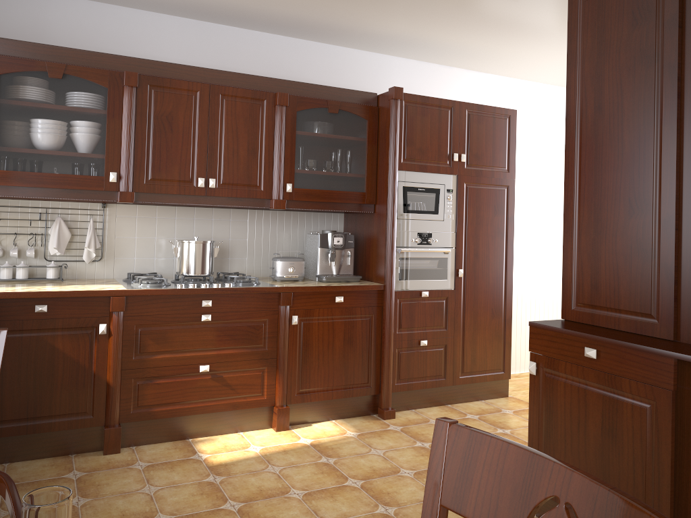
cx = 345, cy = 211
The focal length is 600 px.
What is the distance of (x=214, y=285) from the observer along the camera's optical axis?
3.25m

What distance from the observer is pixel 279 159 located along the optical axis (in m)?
3.51

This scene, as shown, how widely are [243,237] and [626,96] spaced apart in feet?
8.08

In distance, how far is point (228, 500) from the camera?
2.50 metres

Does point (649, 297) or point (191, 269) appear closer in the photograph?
point (649, 297)

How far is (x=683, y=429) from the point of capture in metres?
1.91

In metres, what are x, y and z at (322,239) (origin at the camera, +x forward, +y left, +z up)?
(3.77, 0.15, -0.18)

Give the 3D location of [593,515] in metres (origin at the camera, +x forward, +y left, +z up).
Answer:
(0.53, -0.22, -0.27)

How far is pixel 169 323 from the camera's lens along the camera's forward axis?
312cm

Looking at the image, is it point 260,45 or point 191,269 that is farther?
point 260,45

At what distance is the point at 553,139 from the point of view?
5171mm

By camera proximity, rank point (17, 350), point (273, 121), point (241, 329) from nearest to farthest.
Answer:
point (17, 350) → point (241, 329) → point (273, 121)

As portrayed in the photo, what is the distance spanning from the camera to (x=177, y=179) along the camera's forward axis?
10.7ft

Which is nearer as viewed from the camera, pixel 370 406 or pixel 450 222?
pixel 370 406

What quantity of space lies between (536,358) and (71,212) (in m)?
2.64

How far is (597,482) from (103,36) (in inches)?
144

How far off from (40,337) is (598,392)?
8.10 ft

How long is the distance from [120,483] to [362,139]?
2.30 m

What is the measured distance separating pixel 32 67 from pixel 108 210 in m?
0.92

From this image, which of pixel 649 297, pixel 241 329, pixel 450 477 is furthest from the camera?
pixel 241 329

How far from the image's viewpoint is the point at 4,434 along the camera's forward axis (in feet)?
9.12

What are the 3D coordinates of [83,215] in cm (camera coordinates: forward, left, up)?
(347, 153, -2)

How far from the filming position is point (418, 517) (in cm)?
240
